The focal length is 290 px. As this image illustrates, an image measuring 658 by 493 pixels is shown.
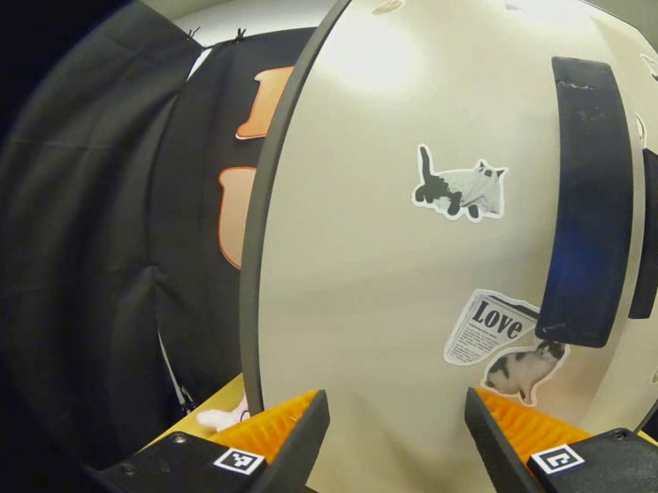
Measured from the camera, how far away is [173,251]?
74.8 cm

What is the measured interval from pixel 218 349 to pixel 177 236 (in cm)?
39.1

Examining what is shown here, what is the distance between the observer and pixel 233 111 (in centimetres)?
73.6

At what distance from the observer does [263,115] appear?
0.70 metres

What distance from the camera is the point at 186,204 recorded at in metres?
0.75

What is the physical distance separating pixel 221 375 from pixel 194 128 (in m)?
0.87

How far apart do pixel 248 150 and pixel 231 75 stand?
0.41m

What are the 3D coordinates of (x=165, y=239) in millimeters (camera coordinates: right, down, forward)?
(-494, -28, 743)

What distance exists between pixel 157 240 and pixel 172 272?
0.12 meters

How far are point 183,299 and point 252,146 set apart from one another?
52.3 centimetres

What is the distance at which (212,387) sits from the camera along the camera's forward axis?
2.531 feet

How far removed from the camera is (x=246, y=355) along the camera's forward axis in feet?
0.78

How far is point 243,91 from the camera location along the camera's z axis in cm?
73.7

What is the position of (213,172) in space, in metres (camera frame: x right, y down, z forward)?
(-0.339, -0.233, 0.735)

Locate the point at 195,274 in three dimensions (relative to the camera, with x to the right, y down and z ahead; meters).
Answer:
(-0.395, 0.084, 0.760)

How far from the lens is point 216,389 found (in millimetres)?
773

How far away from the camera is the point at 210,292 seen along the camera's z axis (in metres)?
0.76

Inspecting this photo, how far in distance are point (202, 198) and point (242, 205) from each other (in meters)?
0.16
